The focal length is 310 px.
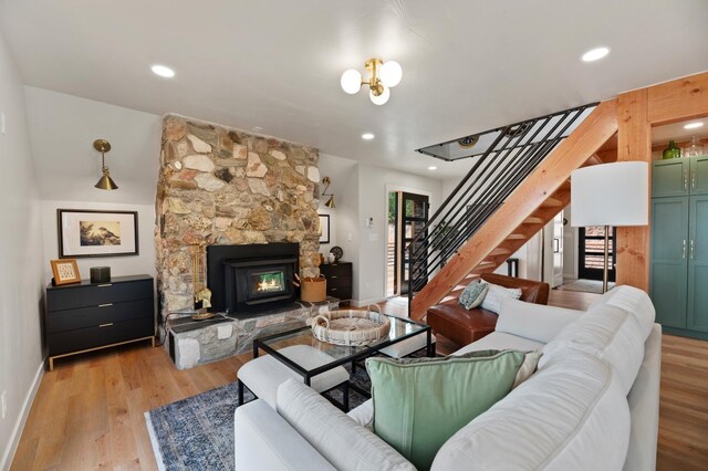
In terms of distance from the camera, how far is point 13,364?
1.92 metres

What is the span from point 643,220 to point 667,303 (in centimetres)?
255

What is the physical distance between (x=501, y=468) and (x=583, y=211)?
235cm

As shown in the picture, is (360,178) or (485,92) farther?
(360,178)

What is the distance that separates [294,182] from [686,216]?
4652mm

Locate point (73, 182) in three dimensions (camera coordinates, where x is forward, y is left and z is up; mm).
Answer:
(3211, 2872, 538)

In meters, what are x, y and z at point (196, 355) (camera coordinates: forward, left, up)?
(2.93, 1.47, -1.12)

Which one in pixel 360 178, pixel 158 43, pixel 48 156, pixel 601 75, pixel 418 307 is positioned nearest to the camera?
pixel 158 43

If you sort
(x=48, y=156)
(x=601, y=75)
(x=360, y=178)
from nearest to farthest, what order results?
(x=601, y=75) < (x=48, y=156) < (x=360, y=178)

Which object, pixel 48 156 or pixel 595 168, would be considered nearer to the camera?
pixel 595 168

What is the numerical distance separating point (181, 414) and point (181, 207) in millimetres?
1968

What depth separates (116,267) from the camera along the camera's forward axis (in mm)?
3541

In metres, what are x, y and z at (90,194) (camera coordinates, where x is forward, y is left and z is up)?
(3.35, 2.82, 0.44)

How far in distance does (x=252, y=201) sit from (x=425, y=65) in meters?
2.44

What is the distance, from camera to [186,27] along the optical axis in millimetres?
1792

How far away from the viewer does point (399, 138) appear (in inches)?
150

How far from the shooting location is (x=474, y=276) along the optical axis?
408cm

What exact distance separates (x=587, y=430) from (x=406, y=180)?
5416 millimetres

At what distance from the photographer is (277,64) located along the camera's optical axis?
7.16 ft

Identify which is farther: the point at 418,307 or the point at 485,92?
the point at 418,307

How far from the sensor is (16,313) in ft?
6.66

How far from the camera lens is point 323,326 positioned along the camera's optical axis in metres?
2.26

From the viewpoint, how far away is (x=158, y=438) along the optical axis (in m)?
1.91
